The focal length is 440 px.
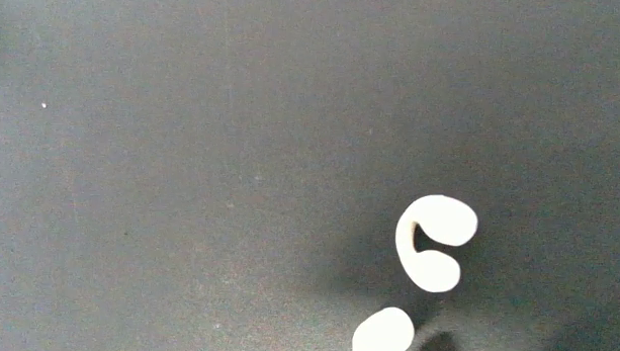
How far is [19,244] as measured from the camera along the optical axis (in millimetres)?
234

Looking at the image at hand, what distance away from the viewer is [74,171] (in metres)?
0.22

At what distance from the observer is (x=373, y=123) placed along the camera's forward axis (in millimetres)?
149

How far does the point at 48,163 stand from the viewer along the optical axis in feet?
0.76

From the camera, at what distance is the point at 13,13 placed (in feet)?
0.89

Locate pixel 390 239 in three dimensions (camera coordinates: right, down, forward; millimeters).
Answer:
(26, 20, 140)

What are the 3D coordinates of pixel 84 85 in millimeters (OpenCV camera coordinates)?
(-115, -46, 228)

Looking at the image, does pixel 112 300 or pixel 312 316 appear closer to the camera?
pixel 312 316

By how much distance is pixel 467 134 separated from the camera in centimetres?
13.3

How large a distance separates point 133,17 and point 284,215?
0.13m

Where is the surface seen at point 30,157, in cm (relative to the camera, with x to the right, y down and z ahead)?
(-15.0, -1.0, 24.1)

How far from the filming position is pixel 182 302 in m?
0.18

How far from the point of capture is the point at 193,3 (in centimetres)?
19.9

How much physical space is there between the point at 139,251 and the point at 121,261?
1.1 centimetres

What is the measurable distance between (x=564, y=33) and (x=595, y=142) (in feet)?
0.11

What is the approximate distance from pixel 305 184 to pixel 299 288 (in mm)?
37

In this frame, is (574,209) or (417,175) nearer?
(574,209)

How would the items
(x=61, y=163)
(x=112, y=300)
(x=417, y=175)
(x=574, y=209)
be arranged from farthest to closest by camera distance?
1. (x=61, y=163)
2. (x=112, y=300)
3. (x=417, y=175)
4. (x=574, y=209)

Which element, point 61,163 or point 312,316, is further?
point 61,163

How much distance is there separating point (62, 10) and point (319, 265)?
8.29 inches

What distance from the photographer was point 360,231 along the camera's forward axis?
14.5 centimetres

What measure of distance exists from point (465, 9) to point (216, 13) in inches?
4.18

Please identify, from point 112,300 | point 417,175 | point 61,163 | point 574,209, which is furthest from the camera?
point 61,163
